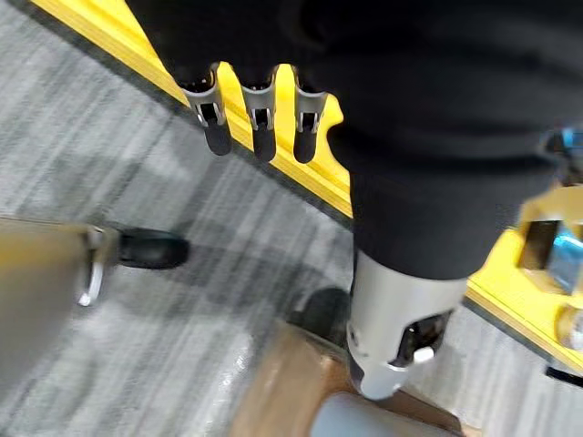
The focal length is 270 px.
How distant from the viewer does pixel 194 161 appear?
1.820 feet

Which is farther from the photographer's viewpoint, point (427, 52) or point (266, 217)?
point (266, 217)

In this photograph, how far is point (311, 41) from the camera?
0.226 feet

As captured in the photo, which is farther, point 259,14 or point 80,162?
point 80,162

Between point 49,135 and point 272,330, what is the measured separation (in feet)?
1.792

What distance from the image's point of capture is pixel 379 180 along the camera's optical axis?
9.5 cm

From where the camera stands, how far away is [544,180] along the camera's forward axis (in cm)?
8.3

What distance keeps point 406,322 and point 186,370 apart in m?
0.538

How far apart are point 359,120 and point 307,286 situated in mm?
558

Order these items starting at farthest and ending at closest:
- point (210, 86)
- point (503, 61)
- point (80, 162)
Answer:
point (80, 162), point (210, 86), point (503, 61)

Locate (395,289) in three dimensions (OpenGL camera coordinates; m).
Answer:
(0.046, -0.030, -0.131)

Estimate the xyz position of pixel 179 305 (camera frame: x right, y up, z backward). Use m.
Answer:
(-0.235, -0.155, -0.543)

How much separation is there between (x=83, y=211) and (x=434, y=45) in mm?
587

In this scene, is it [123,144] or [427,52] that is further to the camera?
[123,144]

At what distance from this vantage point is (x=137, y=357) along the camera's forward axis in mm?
517

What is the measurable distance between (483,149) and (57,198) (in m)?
0.607

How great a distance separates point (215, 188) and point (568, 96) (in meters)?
0.558

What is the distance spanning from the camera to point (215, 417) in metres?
0.549

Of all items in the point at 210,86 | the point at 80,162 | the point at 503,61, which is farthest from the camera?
the point at 80,162

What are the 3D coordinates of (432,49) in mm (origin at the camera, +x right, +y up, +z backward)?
(31, 41, -64)

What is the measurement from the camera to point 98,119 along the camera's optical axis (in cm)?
49.9

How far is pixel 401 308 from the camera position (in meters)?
0.138

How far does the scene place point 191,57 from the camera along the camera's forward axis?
81 millimetres
